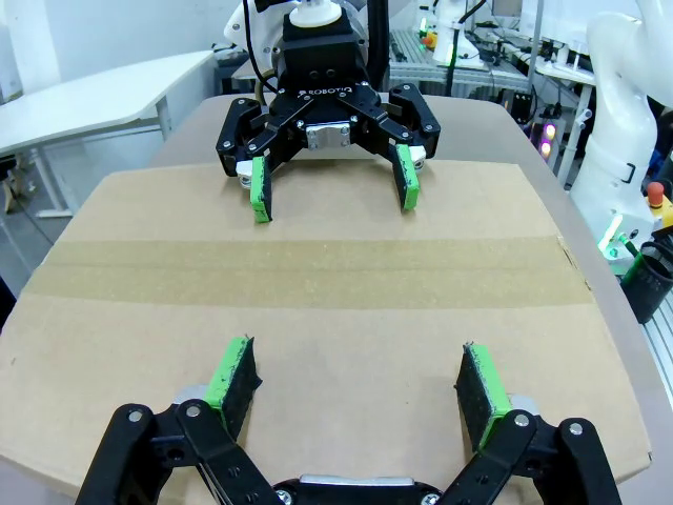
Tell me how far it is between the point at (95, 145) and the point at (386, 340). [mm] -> 1733
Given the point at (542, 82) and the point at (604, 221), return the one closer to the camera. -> point at (604, 221)
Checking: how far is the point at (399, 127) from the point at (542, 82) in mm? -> 2141
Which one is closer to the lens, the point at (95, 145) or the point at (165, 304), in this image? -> point at (165, 304)
